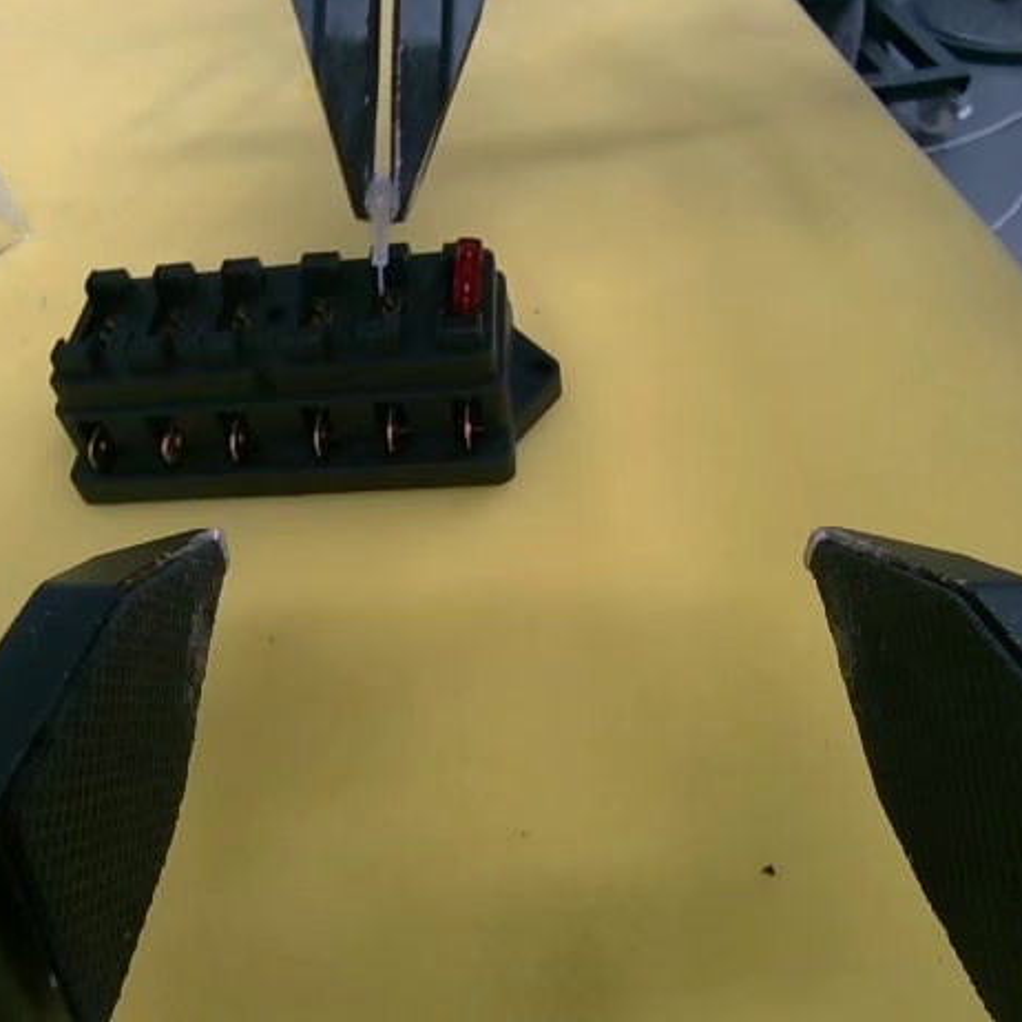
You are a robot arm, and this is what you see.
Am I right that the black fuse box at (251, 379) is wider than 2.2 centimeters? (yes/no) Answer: yes
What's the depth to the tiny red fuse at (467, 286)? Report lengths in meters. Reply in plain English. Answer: The distance from the camera to the tiny red fuse at (467, 286) is 0.160 meters.
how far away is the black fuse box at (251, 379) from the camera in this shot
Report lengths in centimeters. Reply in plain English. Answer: In this image, the depth of the black fuse box at (251, 379) is roughly 16.1 centimeters.
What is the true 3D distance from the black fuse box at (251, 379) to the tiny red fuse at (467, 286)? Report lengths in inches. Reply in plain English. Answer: Going straight from the black fuse box at (251, 379) to the tiny red fuse at (467, 286) covers 1.7 inches.
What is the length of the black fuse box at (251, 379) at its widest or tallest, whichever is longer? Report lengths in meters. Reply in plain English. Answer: The actual length of the black fuse box at (251, 379) is close to 0.098 meters.
